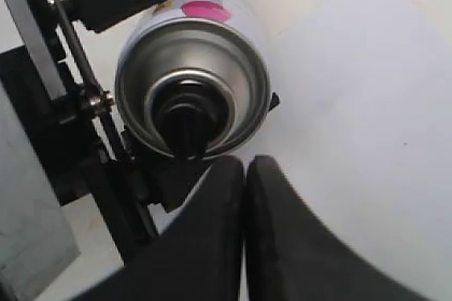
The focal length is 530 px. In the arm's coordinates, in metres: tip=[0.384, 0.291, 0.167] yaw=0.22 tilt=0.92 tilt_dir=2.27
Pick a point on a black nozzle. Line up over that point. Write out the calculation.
Black nozzle: at (188, 109)
Going straight down, the gripper lands at: (424, 275)
Offset right in the picture: about -0.043 m
Offset up in the picture: about 0.046 m
Picture right, in the arm's axes = (cos(yaw), sin(yaw)) = (cos(0.22), sin(0.22)) = (0.976, 0.218)
Picture up, in the arm's axes = (-sin(yaw), cos(yaw)) = (-0.218, 0.976)
Move = offset right * picture right + offset up * picture up = -0.043 * (0.976, 0.218) + 0.046 * (-0.218, 0.976) = (-0.052, 0.036) m
Target = tip + move = (0.384, 0.291) + (-0.052, 0.036) = (0.332, 0.327) m
Length of the move = sqrt((-0.052)^2 + 0.036^2) = 0.063 m
Lined up already (within 0.02 m)? 0.063 >= 0.02, so no
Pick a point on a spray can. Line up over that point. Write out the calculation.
Spray can: at (193, 87)
Going straight down, the gripper lands at: (424, 275)
Offset right in the picture: about -0.044 m
Offset up in the picture: about 0.056 m
Picture right, in the arm's axes = (cos(yaw), sin(yaw)) = (cos(0.22), sin(0.22)) = (0.976, 0.218)
Picture up, in the arm's axes = (-sin(yaw), cos(yaw)) = (-0.218, 0.976)
Move = offset right * picture right + offset up * picture up = -0.044 * (0.976, 0.218) + 0.056 * (-0.218, 0.976) = (-0.055, 0.045) m
Target = tip + move = (0.384, 0.291) + (-0.055, 0.045) = (0.329, 0.336) m
Length of the move = sqrt((-0.055)^2 + 0.045^2) = 0.071 m
Lined up already (within 0.02 m)? 0.071 >= 0.02, so no
